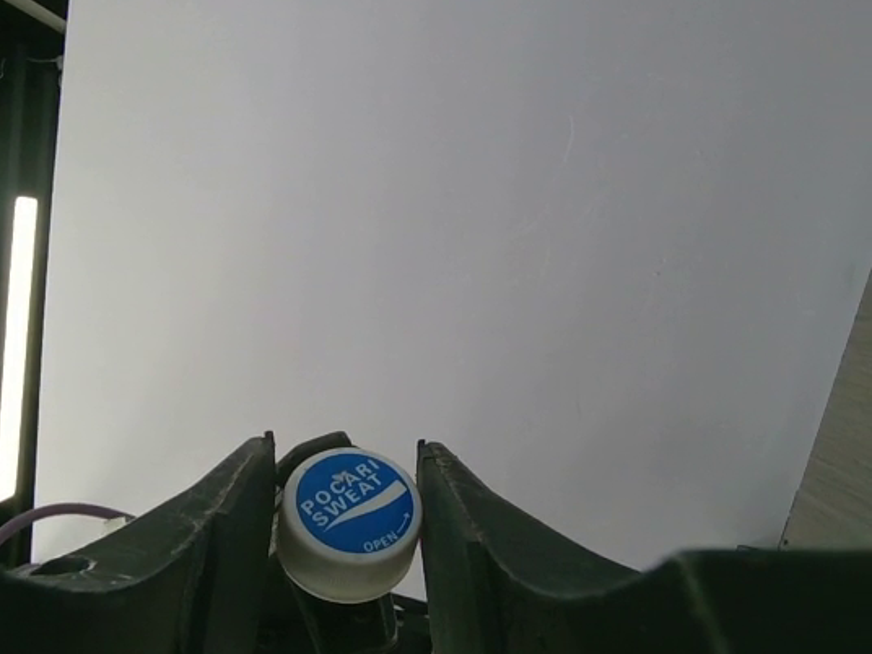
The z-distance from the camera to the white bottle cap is 13 cm.
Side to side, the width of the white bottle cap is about 3 cm.
